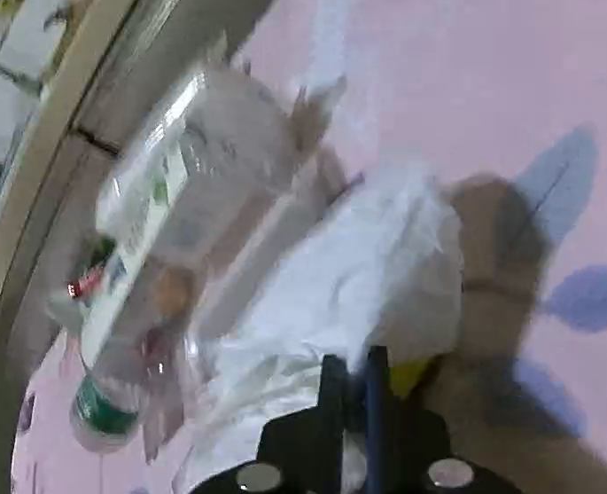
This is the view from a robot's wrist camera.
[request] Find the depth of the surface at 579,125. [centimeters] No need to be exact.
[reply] 13
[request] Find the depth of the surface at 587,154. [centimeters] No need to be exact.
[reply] 13
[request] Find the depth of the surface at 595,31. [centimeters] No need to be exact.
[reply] 13
